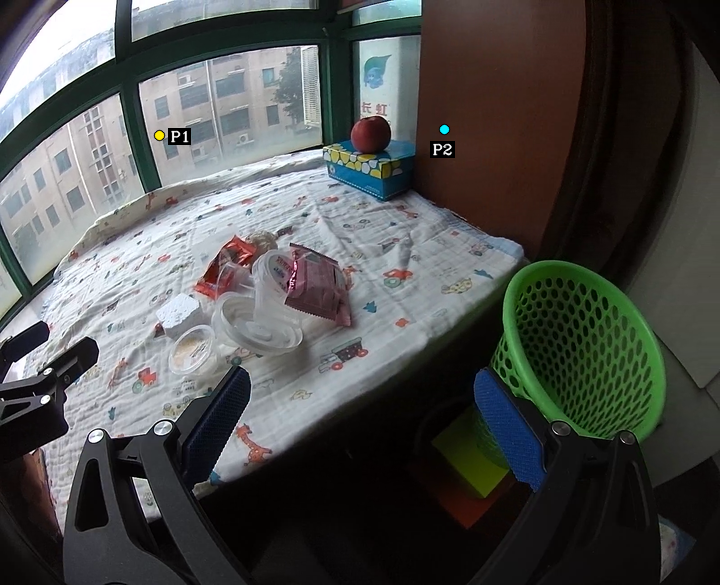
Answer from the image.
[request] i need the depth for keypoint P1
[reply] Approximately 0.523 metres
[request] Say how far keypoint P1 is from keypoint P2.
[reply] Approximately 0.729 metres
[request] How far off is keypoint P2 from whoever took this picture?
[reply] Approximately 0.424 metres
